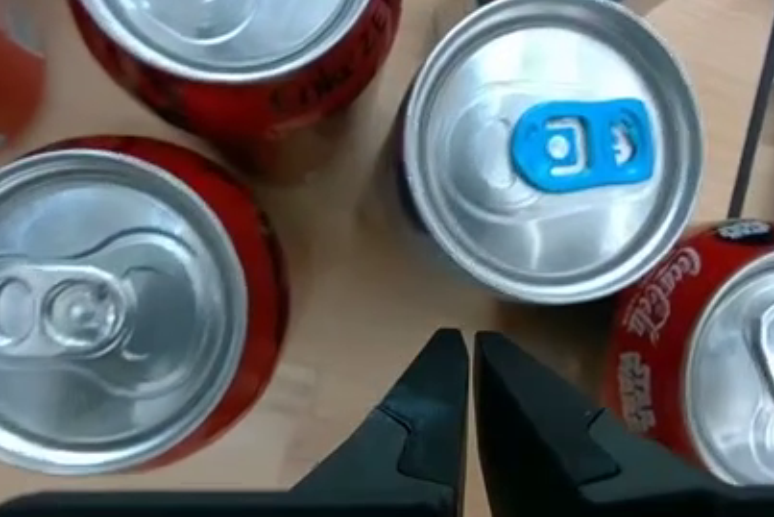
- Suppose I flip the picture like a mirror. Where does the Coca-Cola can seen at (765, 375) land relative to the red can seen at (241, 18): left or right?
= left
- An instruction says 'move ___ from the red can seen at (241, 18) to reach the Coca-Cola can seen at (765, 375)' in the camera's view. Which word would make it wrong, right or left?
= left
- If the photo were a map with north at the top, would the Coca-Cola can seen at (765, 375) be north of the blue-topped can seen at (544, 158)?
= no
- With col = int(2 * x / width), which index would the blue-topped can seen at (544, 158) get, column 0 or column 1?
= column 1
